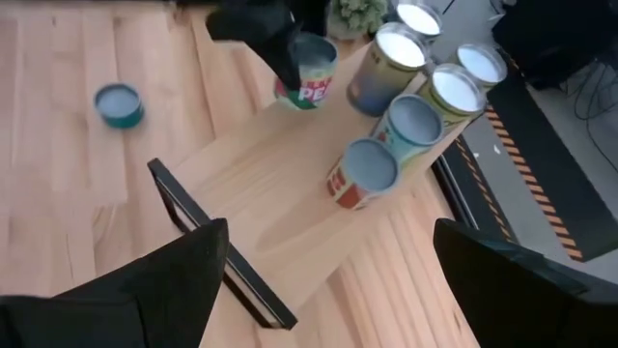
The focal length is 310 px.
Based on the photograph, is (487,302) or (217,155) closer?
(487,302)

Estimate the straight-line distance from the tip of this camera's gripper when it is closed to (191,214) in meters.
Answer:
0.209

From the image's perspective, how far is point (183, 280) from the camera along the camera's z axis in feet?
0.244

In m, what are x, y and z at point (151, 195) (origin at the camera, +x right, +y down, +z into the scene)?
(-0.229, 0.029, 0.458)

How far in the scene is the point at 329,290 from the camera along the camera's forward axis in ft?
1.526

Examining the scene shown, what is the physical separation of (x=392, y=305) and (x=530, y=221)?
165.0cm

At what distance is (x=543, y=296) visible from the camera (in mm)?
64

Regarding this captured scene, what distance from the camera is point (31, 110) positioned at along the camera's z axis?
46.5cm

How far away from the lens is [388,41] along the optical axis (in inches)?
14.04

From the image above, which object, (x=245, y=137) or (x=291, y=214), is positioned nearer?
(x=291, y=214)

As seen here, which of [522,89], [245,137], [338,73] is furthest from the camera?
[522,89]

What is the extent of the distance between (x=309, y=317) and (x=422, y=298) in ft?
0.619

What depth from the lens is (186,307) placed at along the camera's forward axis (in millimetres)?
76

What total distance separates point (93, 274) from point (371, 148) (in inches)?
15.13

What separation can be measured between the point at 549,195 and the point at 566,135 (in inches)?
21.80

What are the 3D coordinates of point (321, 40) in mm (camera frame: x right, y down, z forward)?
(16, -148, 337)

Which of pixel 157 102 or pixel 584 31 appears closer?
pixel 157 102

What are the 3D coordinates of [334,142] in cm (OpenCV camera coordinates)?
(3.6, -4.3, 39.7)

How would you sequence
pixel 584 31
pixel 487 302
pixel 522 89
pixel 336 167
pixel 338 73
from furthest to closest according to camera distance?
1. pixel 522 89
2. pixel 584 31
3. pixel 338 73
4. pixel 336 167
5. pixel 487 302

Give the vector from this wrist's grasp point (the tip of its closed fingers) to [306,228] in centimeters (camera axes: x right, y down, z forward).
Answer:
(-1.0, 3.8, 23.1)

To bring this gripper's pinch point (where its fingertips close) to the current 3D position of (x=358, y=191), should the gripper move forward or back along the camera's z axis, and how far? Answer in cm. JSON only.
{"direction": "forward", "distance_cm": 21.3}

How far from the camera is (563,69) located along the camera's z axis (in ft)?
6.689

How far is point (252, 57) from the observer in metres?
0.614

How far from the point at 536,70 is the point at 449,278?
2644mm

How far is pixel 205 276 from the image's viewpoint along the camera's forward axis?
0.281 ft

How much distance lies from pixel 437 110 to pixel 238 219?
0.816 ft

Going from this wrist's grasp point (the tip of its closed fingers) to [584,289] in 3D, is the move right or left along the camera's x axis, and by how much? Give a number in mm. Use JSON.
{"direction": "right", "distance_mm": 43}
